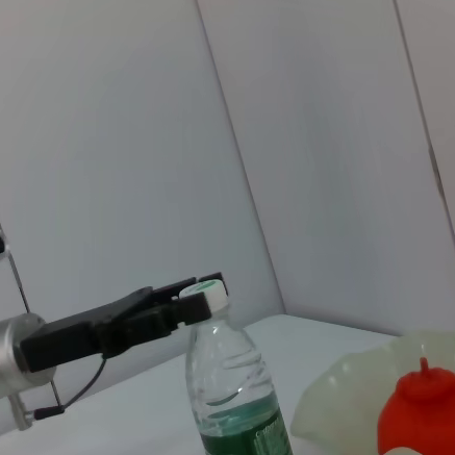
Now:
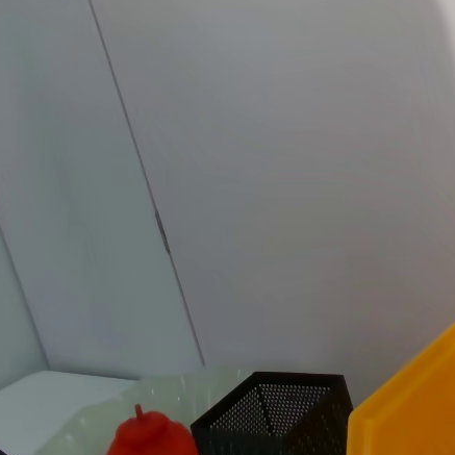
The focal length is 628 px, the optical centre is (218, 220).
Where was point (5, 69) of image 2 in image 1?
[266, 1]
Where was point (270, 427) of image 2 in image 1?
out of view
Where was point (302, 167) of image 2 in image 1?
out of view
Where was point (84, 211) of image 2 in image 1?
[341, 151]
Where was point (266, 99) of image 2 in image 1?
out of view
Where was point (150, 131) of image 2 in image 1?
[434, 55]
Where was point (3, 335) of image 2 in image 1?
[245, 276]
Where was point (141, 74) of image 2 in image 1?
out of view
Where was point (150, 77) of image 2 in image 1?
out of view
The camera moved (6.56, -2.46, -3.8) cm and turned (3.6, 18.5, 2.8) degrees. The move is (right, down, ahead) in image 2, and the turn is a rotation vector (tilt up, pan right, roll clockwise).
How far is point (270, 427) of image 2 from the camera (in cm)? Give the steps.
Same point in image 1: out of view, so can't triangulate
Depth ≈ 43.5 cm
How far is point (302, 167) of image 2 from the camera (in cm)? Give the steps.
Same point in image 1: out of view, so can't triangulate
Depth ≈ 53.0 cm
